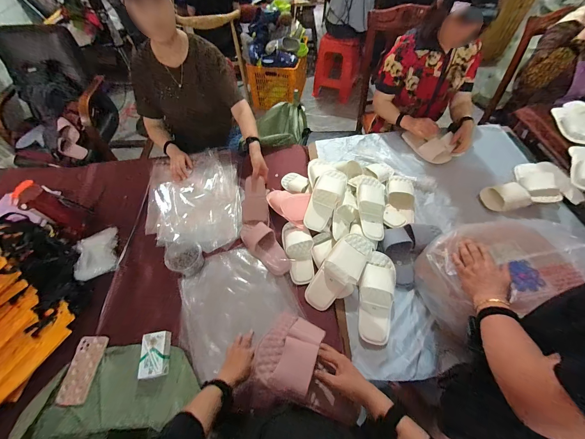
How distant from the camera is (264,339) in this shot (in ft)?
1.702

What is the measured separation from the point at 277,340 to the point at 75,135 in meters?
1.690

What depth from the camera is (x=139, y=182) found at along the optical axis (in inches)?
40.75

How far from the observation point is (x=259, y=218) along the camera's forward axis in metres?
0.890

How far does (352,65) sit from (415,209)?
1.644m

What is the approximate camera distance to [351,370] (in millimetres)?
487

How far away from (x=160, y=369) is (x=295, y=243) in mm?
515

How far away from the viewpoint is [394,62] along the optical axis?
3.274 ft

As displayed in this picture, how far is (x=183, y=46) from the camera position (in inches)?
36.91

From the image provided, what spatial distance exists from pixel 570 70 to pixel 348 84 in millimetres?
1360

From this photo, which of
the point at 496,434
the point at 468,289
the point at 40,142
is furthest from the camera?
the point at 40,142

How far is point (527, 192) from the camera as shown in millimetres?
845

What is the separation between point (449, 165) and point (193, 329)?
1.114 m

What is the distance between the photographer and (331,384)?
48.1 centimetres

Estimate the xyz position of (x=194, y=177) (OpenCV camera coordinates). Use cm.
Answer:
(-40.8, -17.4, 102.9)

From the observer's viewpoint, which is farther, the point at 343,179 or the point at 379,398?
the point at 343,179

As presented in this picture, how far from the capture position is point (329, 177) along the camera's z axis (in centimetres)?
87.2

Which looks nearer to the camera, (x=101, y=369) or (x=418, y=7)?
(x=101, y=369)

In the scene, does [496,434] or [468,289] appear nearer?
[468,289]

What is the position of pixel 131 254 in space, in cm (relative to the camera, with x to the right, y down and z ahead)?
(-54.8, 11.8, 83.9)

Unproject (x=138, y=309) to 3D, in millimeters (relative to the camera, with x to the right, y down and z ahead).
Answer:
(-473, 275, 755)

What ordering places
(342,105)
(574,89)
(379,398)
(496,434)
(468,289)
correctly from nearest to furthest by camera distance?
(379,398)
(468,289)
(496,434)
(574,89)
(342,105)

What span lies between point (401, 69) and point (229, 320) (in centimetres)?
113.3
